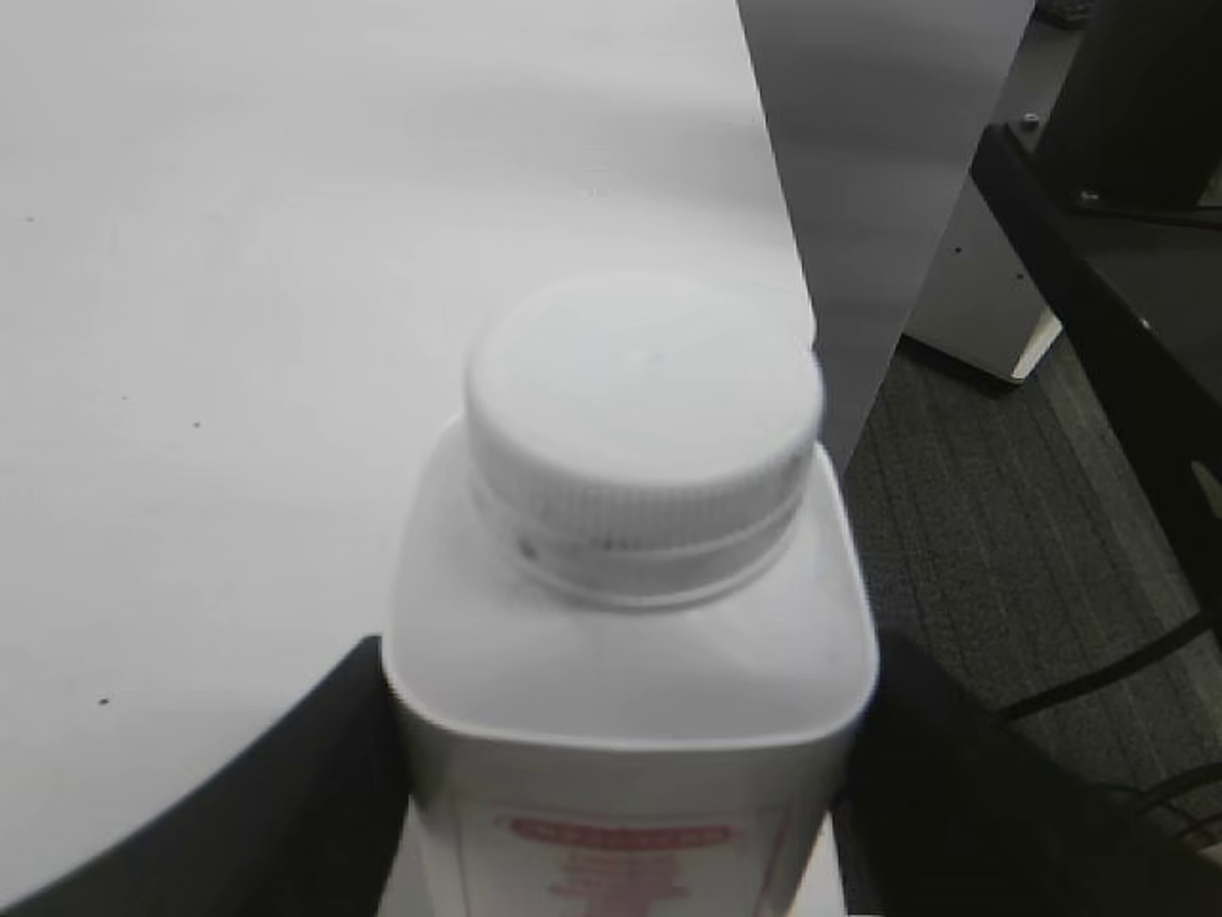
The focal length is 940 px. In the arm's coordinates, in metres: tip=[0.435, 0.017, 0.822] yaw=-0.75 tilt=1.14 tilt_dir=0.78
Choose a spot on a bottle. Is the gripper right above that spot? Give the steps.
Bottle: at (631, 654)
Going straight down, the gripper lands at: (632, 705)
Gap right in the image ≈ -0.002 m
Gap up in the image ≈ -0.005 m (measured in the arm's xy plane; from this camera angle, the point appears above the landing spot)
Image right, in the arm's axes = (cos(yaw), sin(yaw)) = (cos(-0.75), sin(-0.75)) = (0.732, -0.682)
Image up, in the arm's axes = (-sin(yaw), cos(yaw)) = (0.682, 0.732)
Move = gap right × image right + gap up × image up = -0.002 × (0.732, -0.682) + (-0.005) × (0.682, 0.732) = (-0.005, -0.002) m
Goal = tip + move = (0.435, 0.017) + (-0.005, -0.002) = (0.430, 0.015) m
Length of the move = √((-0.005)² + (-0.002)²) = 0.005 m
Lined up (within 0.02 m)? 0.005 < 0.02, so yes
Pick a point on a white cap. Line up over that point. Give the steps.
White cap: at (646, 405)
Going straight down, the gripper lands at: (632, 705)
Gap right in the image ≈ -0.003 m
Gap up in the image ≈ 0.012 m
Image right, in the arm's axes = (cos(yaw), sin(yaw)) = (cos(-0.75), sin(-0.75)) = (0.732, -0.682)
Image up, in the arm's axes = (-sin(yaw), cos(yaw)) = (0.682, 0.732)
Move = gap right × image right + gap up × image up = -0.003 × (0.732, -0.682) + 0.012 × (0.682, 0.732) = (0.006, 0.011) m
Goal = tip + move = (0.435, 0.017) + (0.006, 0.011) = (0.441, 0.028) m
Length of the move = √(0.006² + 0.011²) = 0.013 m
Lined up before the move (within 0.02 m)? 0.013 < 0.02, so yes
